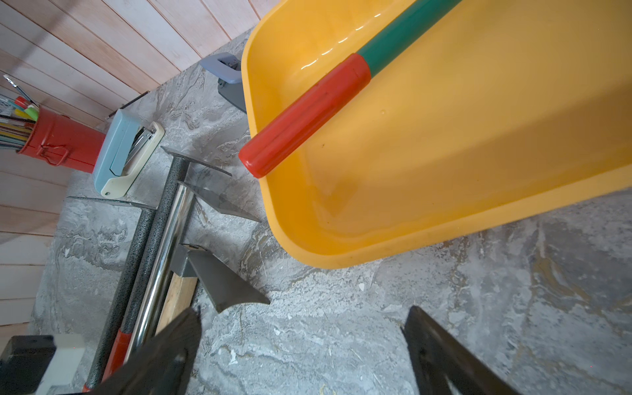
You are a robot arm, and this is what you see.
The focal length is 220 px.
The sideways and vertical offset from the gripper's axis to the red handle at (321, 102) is 11 mm right and 73 mm up.
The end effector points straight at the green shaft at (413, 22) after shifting 81 mm right and 122 mm up.
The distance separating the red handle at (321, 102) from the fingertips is 129 mm.
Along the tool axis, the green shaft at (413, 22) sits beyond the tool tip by 138 mm.
